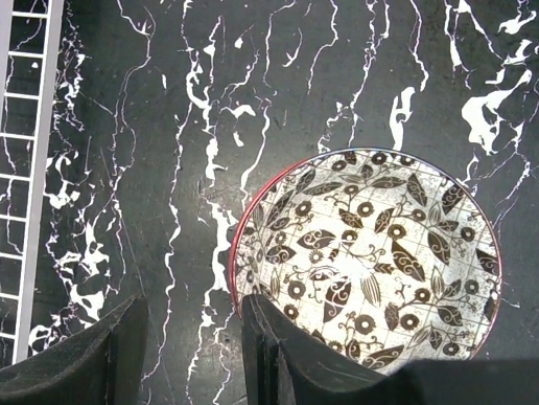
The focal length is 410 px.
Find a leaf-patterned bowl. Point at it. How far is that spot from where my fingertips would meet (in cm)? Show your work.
Where the fingertips would meet: pixel (194, 301), depth ≈ 14.9 cm
Leaf-patterned bowl: pixel (366, 243), depth ≈ 24.1 cm
Forward = object depth − fingertip depth = 24.1 − 14.9 = 9.2 cm
Right of the fingertips ≈ 9.6 cm
Down from the fingertips ≈ -2.4 cm
Distance = √(forward² + right² + down²) = √(9.2² + 9.6² + (-2.4)²) = 13.5 cm
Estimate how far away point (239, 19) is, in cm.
28.9
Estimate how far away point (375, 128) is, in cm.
28.2
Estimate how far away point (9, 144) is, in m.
0.316
